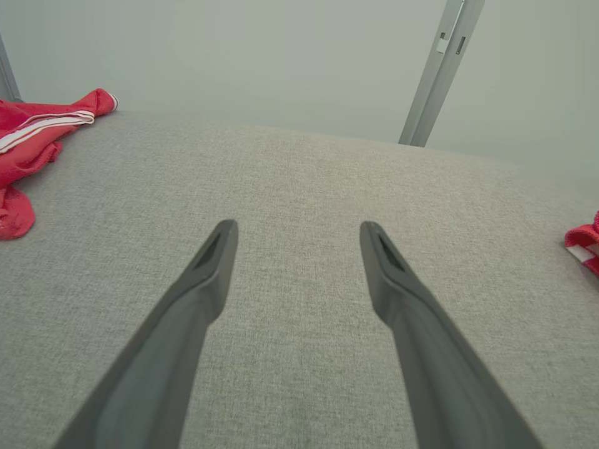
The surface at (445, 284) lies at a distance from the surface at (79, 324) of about 250mm.
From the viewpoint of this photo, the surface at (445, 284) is 236mm away.
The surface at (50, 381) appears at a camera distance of 152mm.
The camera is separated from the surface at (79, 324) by 174mm.
